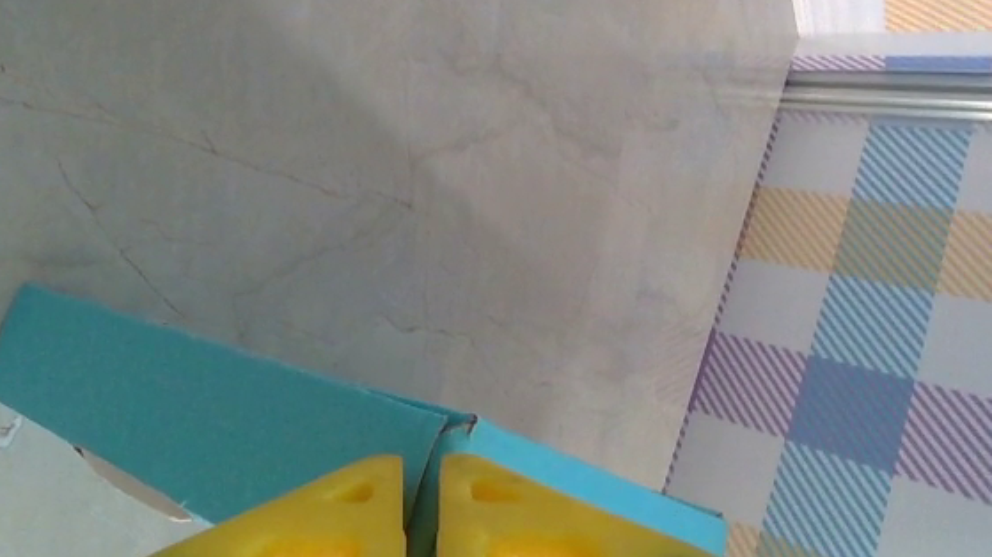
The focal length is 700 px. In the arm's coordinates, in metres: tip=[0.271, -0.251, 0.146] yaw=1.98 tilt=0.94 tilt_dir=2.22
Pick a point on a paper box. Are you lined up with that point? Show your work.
Paper box: pixel (212, 407)
Where the gripper would land if lowered vertically: (245, 416)
Gap right in the image: about 0.002 m
Gap up in the image: about -0.004 m
Image right, in the arm's axes = (cos(yaw), sin(yaw)) = (cos(1.98), sin(1.98)) = (-0.398, 0.917)
Image up, in the arm's axes = (-sin(yaw), cos(yaw)) = (-0.917, -0.398)
Move = gap right * image right + gap up * image up = 0.002 * (-0.398, 0.917) + (-0.004) * (-0.917, -0.398) = (0.003, 0.003) m
Goal = tip + move = (0.271, -0.251) + (0.003, 0.003) = (0.274, -0.248) m
Distance to move = sqrt(0.003^2 + 0.003^2) = 0.004 m
Lined up (within 0.02 m)? 0.004 < 0.02, so yes
